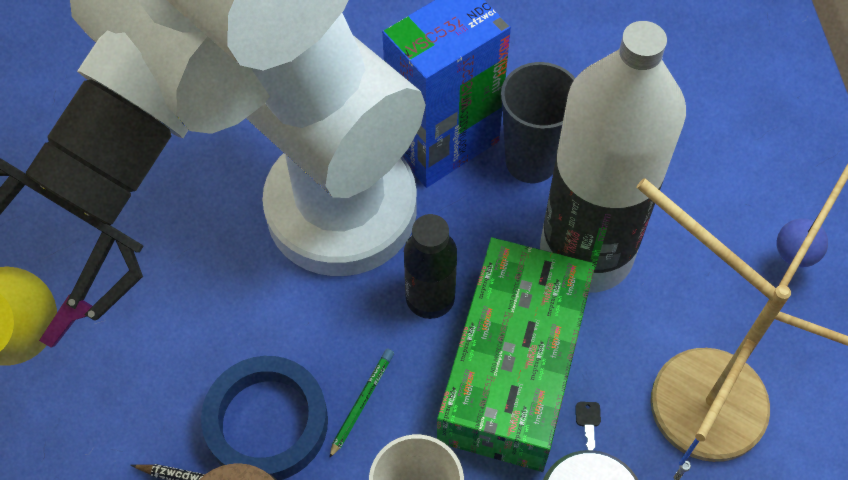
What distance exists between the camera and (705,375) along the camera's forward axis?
0.955m

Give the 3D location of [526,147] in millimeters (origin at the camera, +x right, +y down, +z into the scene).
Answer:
(92, -83, 999)

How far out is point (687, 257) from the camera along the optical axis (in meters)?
1.025

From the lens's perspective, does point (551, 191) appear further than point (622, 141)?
Yes

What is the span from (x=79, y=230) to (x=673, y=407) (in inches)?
22.26

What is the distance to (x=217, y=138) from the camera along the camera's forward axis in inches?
42.86

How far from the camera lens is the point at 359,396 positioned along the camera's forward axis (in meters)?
0.956

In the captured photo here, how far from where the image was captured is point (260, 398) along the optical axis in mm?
961

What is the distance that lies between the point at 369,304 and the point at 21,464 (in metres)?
0.326

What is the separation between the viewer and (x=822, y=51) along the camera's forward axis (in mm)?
1136

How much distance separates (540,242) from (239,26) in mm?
462

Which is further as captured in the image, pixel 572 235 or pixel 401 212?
pixel 401 212

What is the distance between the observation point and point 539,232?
40.85 inches

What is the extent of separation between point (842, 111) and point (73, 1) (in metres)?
0.741

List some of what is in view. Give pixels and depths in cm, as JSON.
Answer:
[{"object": "bottle", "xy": [430, 267], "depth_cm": 91.3}]

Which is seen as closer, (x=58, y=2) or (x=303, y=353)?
(x=303, y=353)

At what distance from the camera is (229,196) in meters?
1.057

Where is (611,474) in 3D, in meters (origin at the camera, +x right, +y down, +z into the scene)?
(0.151, 0.189, 0.893)
